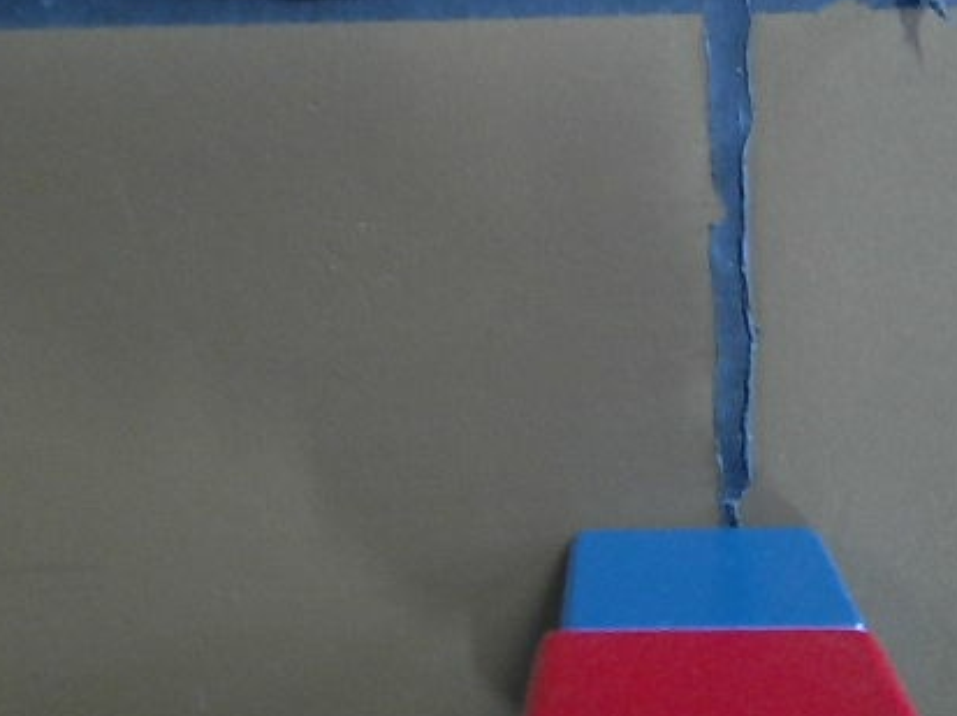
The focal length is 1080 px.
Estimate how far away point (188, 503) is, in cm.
21.9
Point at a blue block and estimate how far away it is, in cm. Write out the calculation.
Location: (779, 596)
Edges: (568, 579), (842, 579)
Apparent size = 842 - 568 = 274 px
Physical size ≈ 4.9 cm
Depth = focal length × physical size / apparent size = 1080 × 4.9 / 274 = 19.3 cm
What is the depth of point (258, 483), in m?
0.219
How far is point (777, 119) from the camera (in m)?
0.217
